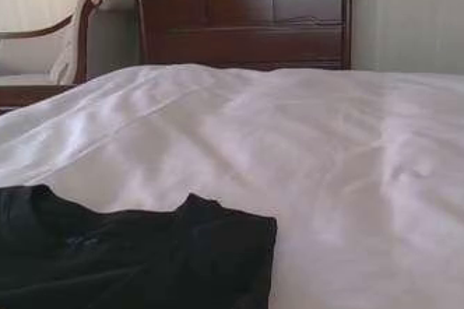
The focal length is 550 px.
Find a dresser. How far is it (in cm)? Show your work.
Position in the image: (239, 23)
Edges: (140, 23), (350, 23)
Apparent span = 350 - 140 = 210 px
Real span: about 113.9 cm
Depth = focal length * real span / apparent span = 550 * 113.9 / 210 = 298.3 cm
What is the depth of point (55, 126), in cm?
88.4
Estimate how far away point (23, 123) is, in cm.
94.8
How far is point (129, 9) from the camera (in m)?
2.971
